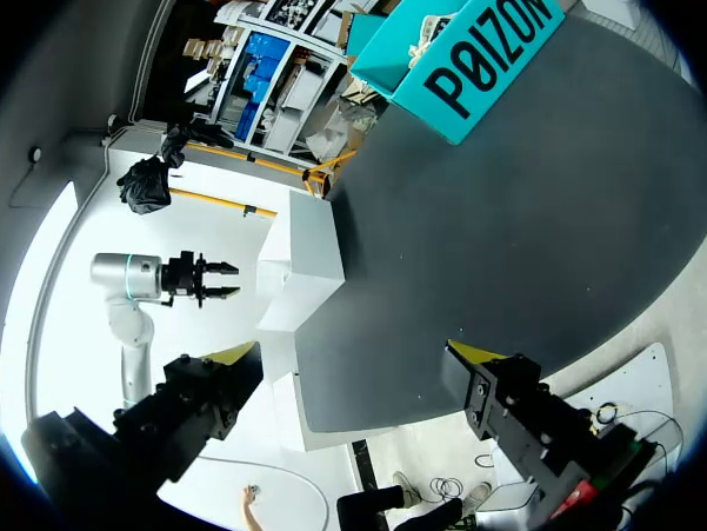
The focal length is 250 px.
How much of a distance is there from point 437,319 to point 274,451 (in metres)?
1.538

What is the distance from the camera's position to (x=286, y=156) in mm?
2330

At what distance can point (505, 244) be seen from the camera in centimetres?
28.2

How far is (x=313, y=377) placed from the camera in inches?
26.76

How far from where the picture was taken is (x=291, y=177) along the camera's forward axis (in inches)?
94.76

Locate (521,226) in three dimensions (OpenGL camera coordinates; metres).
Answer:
(0.217, 0.049, -0.263)

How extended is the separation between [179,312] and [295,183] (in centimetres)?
167.8

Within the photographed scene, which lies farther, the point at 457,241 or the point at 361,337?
the point at 361,337

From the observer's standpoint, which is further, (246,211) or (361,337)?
(246,211)

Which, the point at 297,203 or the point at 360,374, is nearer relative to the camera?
the point at 360,374

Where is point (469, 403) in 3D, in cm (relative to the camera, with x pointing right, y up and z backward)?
(4.7, -5.6, -8.0)

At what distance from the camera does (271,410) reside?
1356mm

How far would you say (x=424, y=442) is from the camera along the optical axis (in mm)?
1088

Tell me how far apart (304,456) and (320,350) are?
123.7 cm

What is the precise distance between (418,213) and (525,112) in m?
0.267

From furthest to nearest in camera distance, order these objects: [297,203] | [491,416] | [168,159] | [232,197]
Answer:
[232,197] > [168,159] > [297,203] > [491,416]

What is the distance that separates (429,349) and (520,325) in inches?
6.06

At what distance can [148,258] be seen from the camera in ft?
1.318

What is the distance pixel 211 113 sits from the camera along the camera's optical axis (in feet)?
6.747

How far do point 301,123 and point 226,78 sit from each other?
879mm

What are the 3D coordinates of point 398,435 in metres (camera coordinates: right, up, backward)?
(0.276, -1.056, -1.260)

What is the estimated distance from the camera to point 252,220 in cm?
203.5

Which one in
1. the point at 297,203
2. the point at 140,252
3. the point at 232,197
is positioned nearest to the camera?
the point at 297,203
